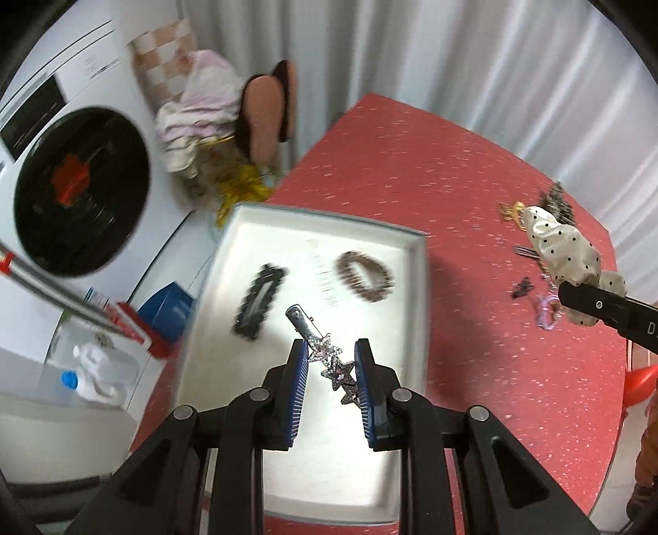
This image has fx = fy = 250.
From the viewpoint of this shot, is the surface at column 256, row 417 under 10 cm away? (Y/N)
Y.
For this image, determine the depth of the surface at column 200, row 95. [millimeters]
428 mm.
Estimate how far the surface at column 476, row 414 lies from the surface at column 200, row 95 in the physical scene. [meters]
0.707 m.
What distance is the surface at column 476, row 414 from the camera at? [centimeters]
6.2 cm.
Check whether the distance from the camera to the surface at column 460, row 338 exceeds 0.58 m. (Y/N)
N.
